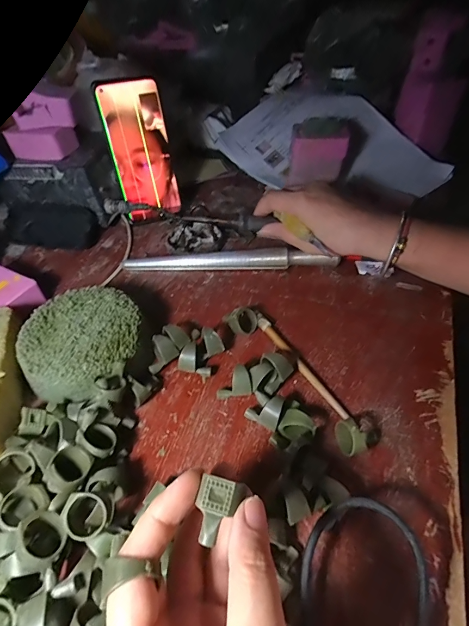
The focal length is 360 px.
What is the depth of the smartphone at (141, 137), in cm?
43.7
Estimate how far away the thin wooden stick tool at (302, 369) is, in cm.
31.7
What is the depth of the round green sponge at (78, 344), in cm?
31.5
